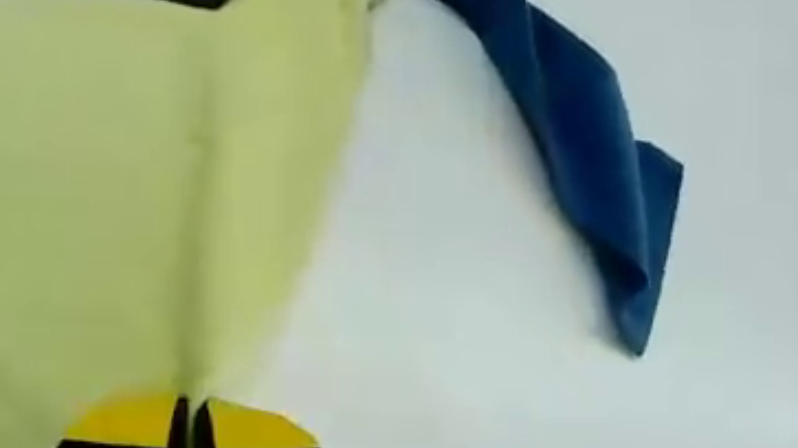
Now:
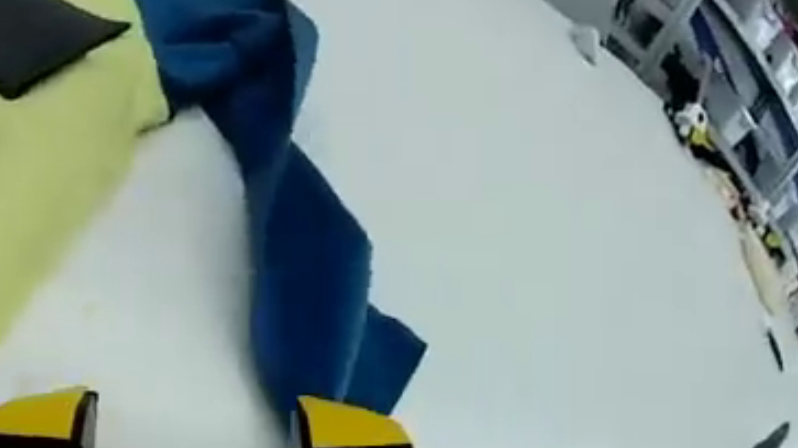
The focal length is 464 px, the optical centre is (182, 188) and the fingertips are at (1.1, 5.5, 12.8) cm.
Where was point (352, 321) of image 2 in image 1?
[627, 151]
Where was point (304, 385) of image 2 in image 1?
[609, 224]
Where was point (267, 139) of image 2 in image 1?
out of view
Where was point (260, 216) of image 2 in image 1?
[521, 63]
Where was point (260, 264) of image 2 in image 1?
[539, 112]
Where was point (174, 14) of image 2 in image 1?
out of view
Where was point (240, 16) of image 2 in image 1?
out of view
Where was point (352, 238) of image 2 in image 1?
[600, 69]
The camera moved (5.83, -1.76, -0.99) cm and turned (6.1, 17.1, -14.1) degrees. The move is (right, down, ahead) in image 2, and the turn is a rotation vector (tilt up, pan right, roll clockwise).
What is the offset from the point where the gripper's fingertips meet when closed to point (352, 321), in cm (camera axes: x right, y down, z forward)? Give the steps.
Match in image 1: (627, 151)
Lens distortion: too large to triangulate
Depth by eye ≈ 15.5 cm
Right of the camera ≈ 6.2 cm
Down from the camera ≈ 4.8 cm
From the fingertips = (right, down, depth) - fingertips = (6.2, 4.8, 15.5) - (1.1, 5.5, 12.8) = (5.1, -0.7, 2.7) cm
Between the fingers? no
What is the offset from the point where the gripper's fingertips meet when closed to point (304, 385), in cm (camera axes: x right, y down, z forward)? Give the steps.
Match in image 1: (609, 224)
Lens distortion: too large to triangulate
Depth by eye ≈ 14.8 cm
Right of the camera ≈ 4.3 cm
Down from the camera ≈ 6.9 cm
From the fingertips = (right, down, depth) - fingertips = (4.3, 6.9, 14.8) - (1.1, 5.5, 12.8) = (3.2, 1.4, 2.0) cm
Between the fingers? no
